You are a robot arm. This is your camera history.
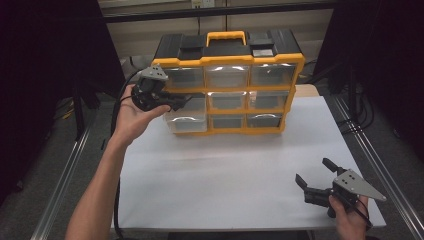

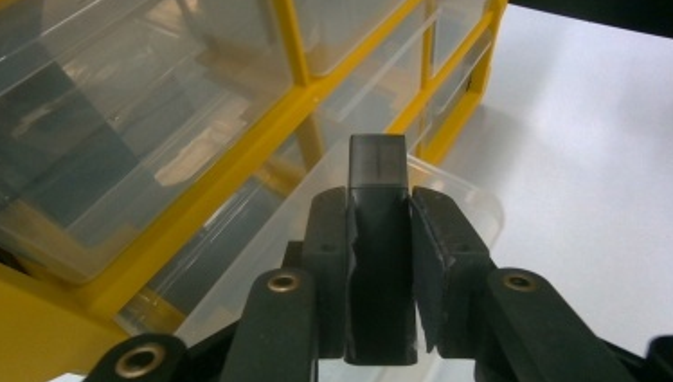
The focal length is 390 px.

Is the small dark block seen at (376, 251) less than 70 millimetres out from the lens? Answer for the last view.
no

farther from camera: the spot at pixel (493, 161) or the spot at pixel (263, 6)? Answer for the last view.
The more distant is the spot at pixel (493, 161).

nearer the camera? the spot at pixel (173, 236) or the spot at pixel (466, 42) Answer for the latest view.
The spot at pixel (173, 236), I think.

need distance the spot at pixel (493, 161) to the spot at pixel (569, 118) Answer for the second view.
Just about 108 millimetres.

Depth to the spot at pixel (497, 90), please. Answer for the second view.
Depth: 457 millimetres.

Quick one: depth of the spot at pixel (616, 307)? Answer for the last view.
Close to 311 millimetres.

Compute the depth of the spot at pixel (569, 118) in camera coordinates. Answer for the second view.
About 424 millimetres.

